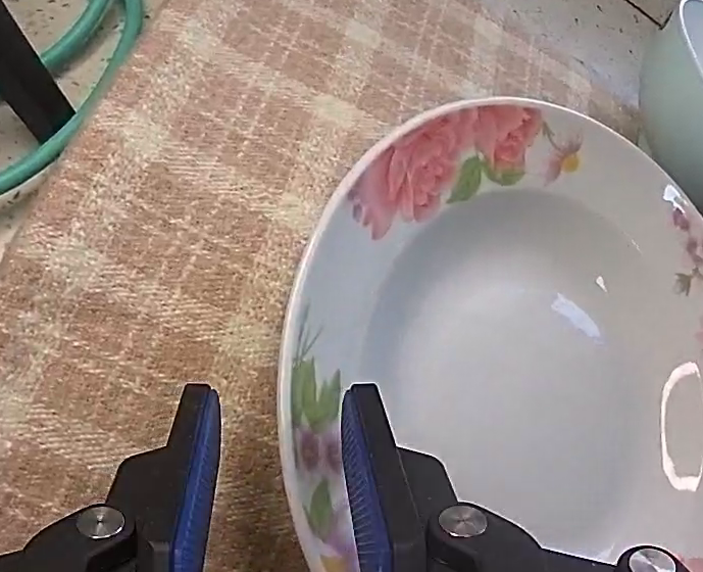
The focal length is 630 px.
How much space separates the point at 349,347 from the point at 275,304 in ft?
0.088

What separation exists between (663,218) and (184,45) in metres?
0.168

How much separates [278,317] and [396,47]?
111 millimetres

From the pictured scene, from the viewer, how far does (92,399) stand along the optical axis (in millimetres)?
138

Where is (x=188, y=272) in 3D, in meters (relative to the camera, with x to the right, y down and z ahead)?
(-0.042, -0.003, 0.156)

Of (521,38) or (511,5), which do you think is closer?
(521,38)

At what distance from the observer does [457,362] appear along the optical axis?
7.06 inches

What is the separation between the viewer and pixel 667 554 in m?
0.075

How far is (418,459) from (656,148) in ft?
0.615

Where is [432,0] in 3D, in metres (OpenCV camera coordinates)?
(0.034, -0.112, 0.230)

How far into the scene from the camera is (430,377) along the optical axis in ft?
0.571

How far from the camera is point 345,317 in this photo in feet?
0.480

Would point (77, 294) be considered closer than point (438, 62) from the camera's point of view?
Yes

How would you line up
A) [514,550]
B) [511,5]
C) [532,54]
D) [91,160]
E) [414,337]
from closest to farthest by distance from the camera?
[514,550], [91,160], [414,337], [532,54], [511,5]

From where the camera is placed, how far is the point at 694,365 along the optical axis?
0.196 metres

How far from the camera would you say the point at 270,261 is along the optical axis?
16.7cm

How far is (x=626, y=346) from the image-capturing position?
20.3 cm

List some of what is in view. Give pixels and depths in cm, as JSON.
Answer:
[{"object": "floral plate", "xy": [508, 318], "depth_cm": 19.1}, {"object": "checked cloth", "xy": [192, 134], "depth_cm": 16.7}]
